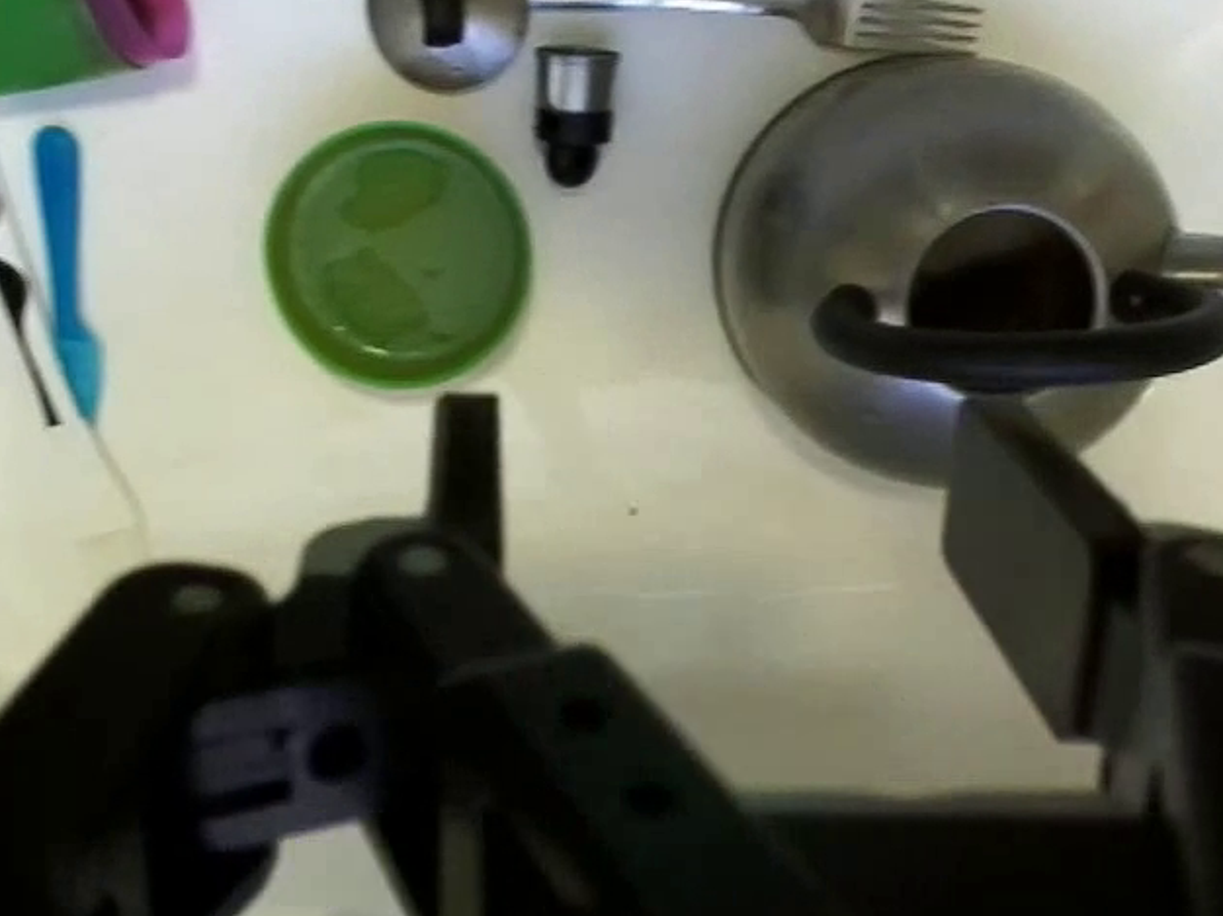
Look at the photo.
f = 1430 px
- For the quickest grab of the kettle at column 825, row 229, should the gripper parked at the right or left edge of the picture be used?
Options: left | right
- right
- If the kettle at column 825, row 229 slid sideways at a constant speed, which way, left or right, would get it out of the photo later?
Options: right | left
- left
